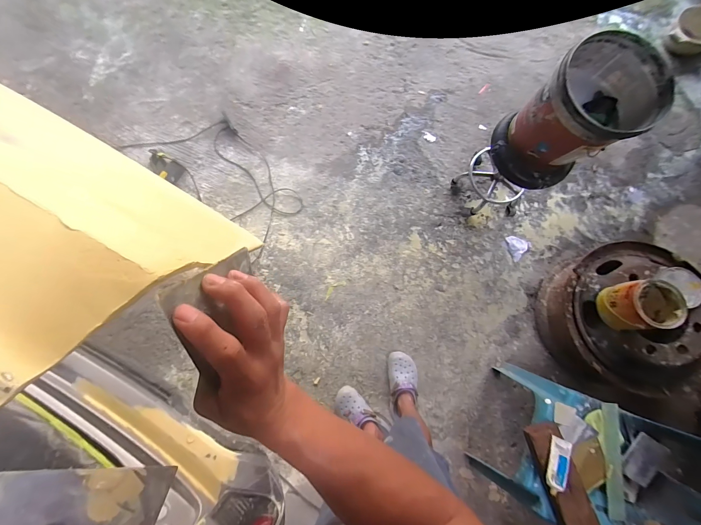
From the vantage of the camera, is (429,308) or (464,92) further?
(464,92)

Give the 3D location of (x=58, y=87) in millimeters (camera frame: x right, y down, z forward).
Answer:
(-1668, -1002, 1697)

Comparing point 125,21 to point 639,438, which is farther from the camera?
point 125,21

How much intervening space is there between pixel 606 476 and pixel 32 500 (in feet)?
4.234

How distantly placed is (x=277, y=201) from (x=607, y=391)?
1.669 meters

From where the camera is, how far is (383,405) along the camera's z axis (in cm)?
132.1

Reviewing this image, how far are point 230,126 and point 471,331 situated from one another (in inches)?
61.90

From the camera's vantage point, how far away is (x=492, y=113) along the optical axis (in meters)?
1.513

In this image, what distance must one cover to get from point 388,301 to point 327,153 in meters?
0.821

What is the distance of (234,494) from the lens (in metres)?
0.690

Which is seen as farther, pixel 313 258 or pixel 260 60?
pixel 260 60

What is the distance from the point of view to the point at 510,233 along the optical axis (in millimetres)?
1422

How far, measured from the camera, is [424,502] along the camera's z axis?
0.301 m

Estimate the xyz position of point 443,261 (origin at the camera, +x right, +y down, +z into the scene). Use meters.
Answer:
(0.452, -0.003, 1.453)

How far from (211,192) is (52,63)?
4.028ft

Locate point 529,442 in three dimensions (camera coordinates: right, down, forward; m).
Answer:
(0.543, 0.549, 0.903)

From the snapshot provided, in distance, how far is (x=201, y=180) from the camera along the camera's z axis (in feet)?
5.040

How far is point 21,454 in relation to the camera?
0.615 meters

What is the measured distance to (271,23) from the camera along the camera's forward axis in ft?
5.551

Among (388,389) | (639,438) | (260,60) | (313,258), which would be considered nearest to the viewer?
(639,438)

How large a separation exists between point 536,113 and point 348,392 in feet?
4.131

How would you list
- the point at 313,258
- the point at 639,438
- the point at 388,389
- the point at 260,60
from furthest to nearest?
the point at 260,60 > the point at 313,258 > the point at 388,389 > the point at 639,438

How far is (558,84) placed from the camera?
774 millimetres
